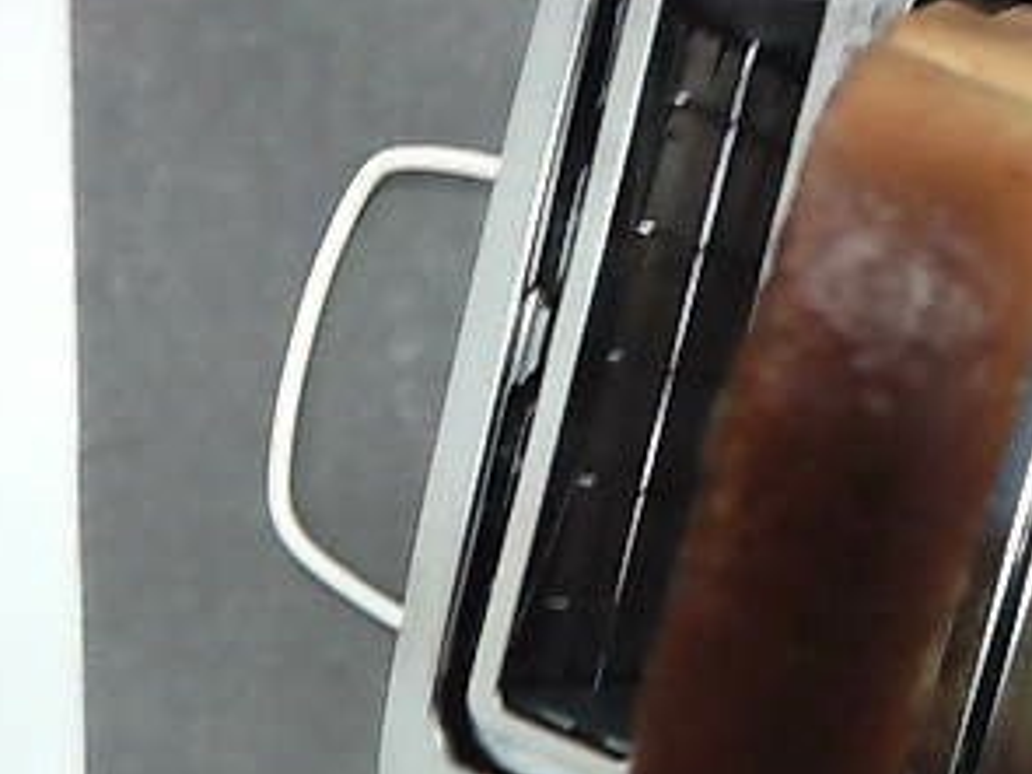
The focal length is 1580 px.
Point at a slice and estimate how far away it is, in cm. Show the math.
Location: (834, 499)
Edges: (704, 443), (981, 532)
Apparent size = sqrt((981 - 704)^2 + (532 - 443)^2) = 291 px
Real size ≈ 1.7 cm
Distance = focal length * real size / apparent size = 1580 * 1.7 / 291 = 9.2 cm
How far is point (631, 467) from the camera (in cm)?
32.5
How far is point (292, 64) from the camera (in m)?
0.606
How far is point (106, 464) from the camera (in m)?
0.677
